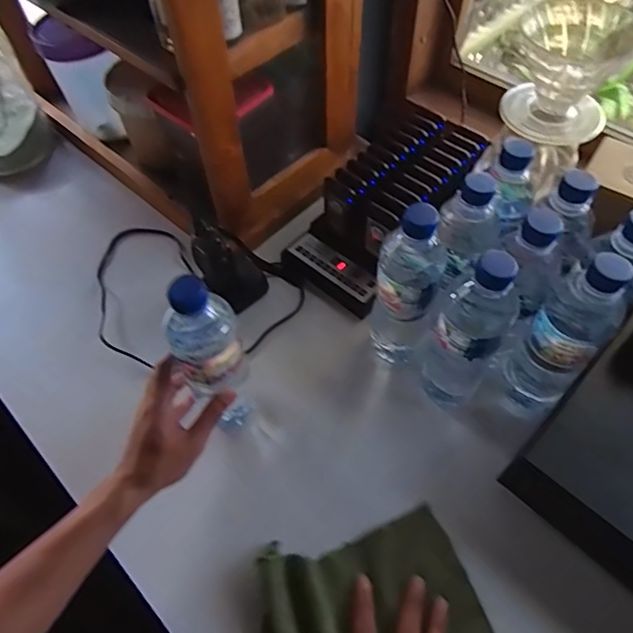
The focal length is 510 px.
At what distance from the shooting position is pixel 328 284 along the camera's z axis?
0.664 m

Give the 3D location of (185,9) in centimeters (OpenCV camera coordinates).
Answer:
(-11.8, -27.6, 44.8)

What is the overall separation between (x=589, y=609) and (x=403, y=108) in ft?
2.368

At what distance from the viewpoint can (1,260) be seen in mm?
758

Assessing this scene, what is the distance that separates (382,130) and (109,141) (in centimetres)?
44.8

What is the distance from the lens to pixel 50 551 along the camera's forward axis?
42.3 cm

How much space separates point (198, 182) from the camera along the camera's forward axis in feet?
2.354

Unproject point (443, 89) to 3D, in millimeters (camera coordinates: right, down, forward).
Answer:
(212, -379, 837)

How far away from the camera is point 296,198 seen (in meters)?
0.732

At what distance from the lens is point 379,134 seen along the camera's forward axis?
2.825ft

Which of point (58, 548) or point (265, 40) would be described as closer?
point (58, 548)

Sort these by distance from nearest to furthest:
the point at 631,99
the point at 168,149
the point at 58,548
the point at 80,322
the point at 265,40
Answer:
the point at 58,548, the point at 265,40, the point at 168,149, the point at 80,322, the point at 631,99

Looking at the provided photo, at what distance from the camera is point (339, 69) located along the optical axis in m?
0.650

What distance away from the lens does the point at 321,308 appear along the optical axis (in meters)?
0.659

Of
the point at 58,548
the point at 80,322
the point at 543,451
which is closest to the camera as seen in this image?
the point at 58,548

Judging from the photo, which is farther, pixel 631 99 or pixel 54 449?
pixel 631 99

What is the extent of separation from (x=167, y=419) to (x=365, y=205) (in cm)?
34.6

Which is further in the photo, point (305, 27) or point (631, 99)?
point (631, 99)

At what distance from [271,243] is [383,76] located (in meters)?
0.331

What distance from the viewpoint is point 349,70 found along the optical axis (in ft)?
2.194

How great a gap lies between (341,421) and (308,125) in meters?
0.401

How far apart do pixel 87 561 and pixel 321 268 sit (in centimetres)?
41.0

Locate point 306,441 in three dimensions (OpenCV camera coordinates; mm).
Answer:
(-11, 137, 568)
